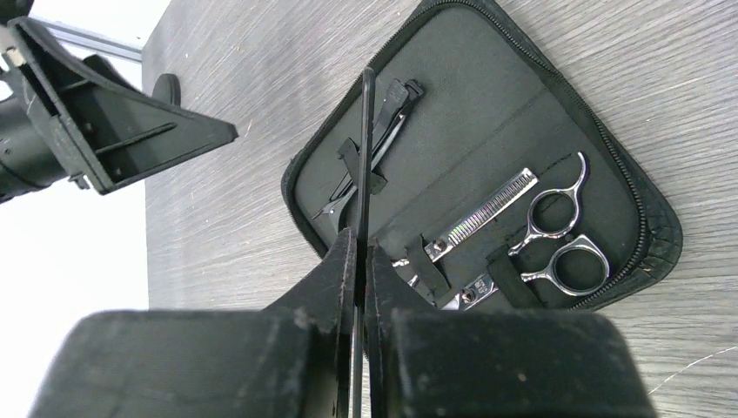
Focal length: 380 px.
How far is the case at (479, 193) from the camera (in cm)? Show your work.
True size ≈ 14.2 cm
Endpoints: (403, 258), (585, 103)
Apparent size = √((585 - 403)² + (258 - 103)²) = 239 px
Depth = focal length · true size / apparent size = 380 · 14.2 / 239 = 22.6 cm
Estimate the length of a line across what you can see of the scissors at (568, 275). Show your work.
True size ≈ 2.3 cm
Endpoints: (554, 254), (582, 295)
Apparent size = √((582 - 554)² + (295 - 254)²) = 50 px
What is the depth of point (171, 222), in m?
0.624
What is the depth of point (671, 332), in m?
0.164
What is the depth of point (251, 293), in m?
0.427
